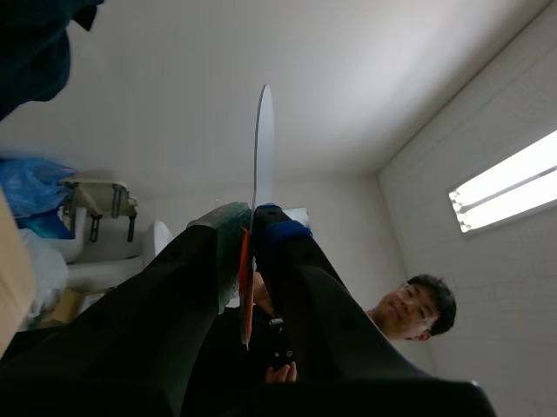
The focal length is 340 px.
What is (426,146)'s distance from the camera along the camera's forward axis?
214.2cm

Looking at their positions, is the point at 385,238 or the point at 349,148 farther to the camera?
the point at 385,238

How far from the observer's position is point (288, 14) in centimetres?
121.0

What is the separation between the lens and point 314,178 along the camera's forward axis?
258.8 centimetres

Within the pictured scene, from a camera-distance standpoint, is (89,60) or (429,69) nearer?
(89,60)

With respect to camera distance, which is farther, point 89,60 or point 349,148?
point 349,148

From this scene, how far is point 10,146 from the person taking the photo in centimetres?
159.6

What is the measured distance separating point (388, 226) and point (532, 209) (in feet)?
3.79

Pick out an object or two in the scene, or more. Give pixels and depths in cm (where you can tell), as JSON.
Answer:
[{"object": "thin pale strip", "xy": [262, 147]}, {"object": "person", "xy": [414, 314], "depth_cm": 107.6}]

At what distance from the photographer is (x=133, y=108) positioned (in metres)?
1.52

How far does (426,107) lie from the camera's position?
193.2cm

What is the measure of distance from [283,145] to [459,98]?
1008mm

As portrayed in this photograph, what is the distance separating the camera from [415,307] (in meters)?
1.08

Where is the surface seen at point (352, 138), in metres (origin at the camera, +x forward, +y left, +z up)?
(2.126, -0.425, 0.427)

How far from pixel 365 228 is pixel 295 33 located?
1.63 metres

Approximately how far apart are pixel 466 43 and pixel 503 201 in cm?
75.6

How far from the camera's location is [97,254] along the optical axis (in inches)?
93.17

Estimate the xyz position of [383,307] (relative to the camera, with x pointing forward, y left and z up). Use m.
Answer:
(1.139, -0.334, -0.338)
